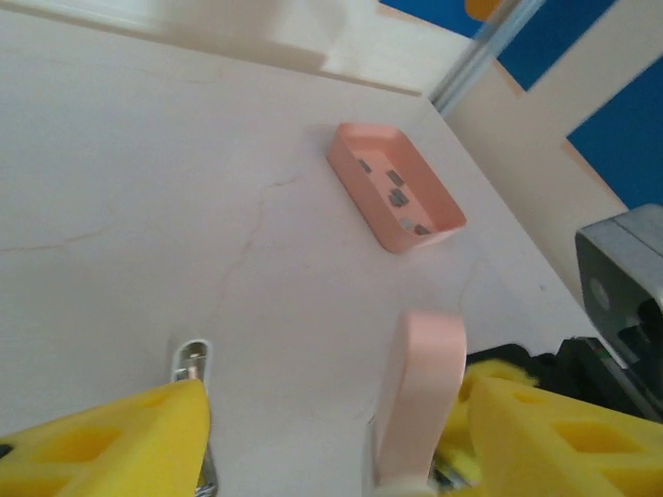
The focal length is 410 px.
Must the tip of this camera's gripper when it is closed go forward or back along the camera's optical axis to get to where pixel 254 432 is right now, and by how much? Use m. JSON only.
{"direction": "forward", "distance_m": 0.197}

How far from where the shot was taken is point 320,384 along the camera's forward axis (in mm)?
338

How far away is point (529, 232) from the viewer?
752 mm

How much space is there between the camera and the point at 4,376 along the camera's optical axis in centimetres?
24.0

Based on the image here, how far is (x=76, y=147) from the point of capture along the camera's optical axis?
1.170ft

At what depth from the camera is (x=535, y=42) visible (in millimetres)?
720

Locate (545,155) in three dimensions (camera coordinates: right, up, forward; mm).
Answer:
(381, 165, 723)

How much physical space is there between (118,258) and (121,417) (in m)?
0.277

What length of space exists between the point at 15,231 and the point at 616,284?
0.356 meters

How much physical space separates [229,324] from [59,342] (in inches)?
4.56

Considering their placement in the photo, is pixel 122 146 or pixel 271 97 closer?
pixel 122 146

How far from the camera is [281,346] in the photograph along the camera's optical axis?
0.341 m

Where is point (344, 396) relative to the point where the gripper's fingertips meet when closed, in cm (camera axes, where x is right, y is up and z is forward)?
(0.9, -9.0, 24.9)

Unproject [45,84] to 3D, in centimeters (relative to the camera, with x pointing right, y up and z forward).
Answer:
(-27.1, 15.4, 38.0)

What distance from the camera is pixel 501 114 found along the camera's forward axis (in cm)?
77.9

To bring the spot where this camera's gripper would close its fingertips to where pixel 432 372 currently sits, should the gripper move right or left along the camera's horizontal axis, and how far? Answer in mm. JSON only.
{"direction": "right", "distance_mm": 24}

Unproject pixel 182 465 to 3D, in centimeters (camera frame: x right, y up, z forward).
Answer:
(-3.0, -4.4, 8.1)

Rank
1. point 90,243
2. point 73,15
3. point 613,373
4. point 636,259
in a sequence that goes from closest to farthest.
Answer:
point 636,259
point 613,373
point 90,243
point 73,15

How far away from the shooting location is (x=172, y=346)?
298 millimetres

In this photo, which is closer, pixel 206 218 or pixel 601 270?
pixel 601 270

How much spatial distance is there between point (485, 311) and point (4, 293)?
1.561 feet

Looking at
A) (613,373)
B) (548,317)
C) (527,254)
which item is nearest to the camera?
(613,373)

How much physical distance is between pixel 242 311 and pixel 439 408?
10.02 inches

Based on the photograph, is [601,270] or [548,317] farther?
[548,317]

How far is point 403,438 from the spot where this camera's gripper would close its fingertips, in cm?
3.9

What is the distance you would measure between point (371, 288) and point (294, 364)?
0.132m

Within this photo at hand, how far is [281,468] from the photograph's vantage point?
11.23 inches
